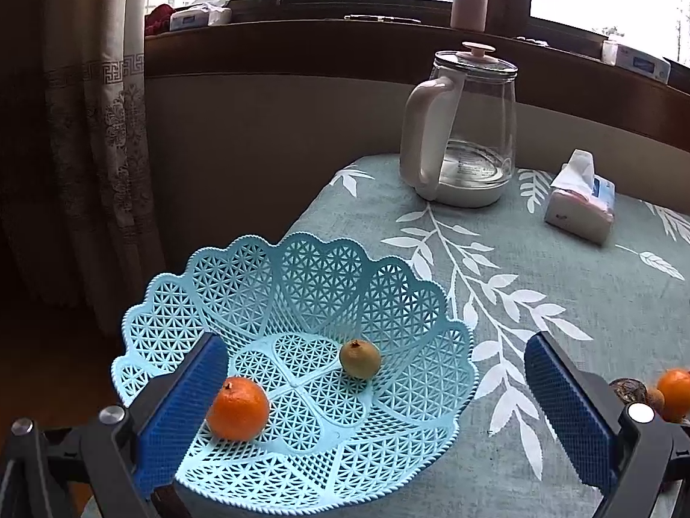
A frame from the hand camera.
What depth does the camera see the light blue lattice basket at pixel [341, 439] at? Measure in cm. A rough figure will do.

20 cm from the camera.

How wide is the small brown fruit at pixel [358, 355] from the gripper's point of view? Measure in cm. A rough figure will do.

About 3 cm, judging by the image.

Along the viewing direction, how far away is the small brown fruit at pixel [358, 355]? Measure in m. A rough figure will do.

Around 0.24 m.

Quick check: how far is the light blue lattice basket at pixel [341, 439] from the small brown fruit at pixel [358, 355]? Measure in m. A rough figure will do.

The distance is about 0.06 m.

